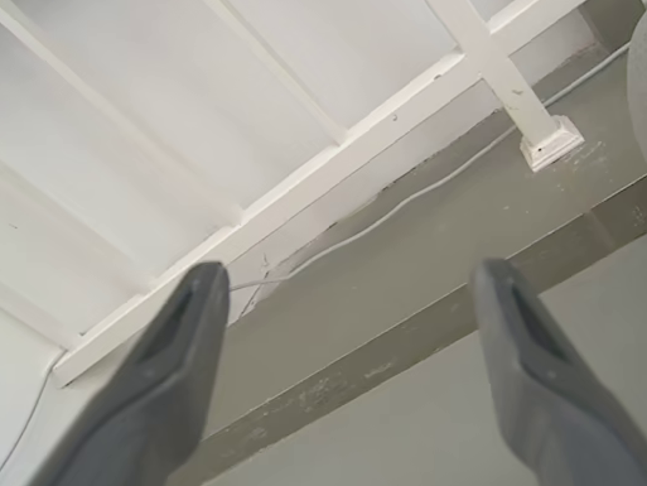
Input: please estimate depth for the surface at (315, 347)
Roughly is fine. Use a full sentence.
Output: The range from the camera to the surface at (315, 347) is 0.89 m.
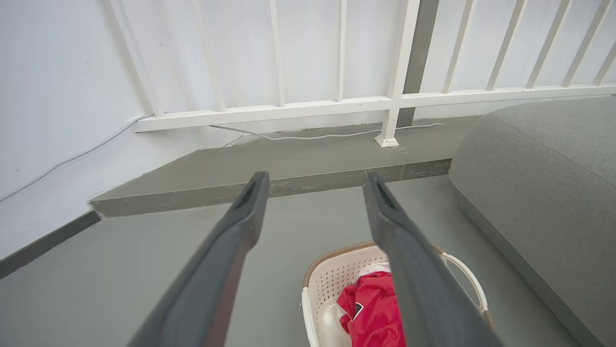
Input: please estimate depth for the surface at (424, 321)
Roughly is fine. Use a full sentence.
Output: The range from the camera to the surface at (424, 321) is 0.06 m.
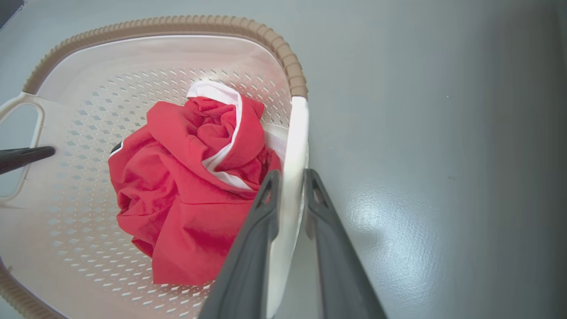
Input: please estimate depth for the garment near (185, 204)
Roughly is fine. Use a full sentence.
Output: The range from the camera to the garment near (185, 204) is 0.16 m.
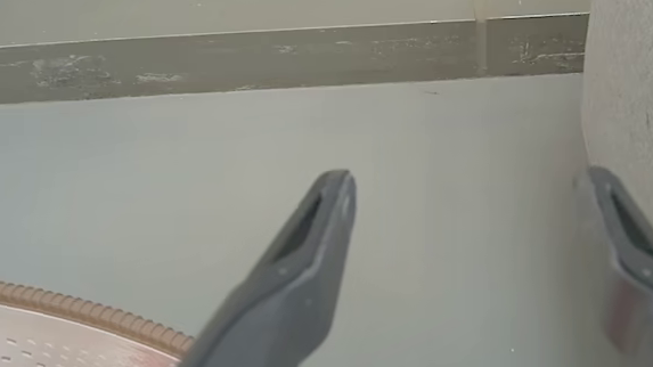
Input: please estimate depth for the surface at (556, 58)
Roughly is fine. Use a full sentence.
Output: The range from the camera to the surface at (556, 58) is 0.52 m.
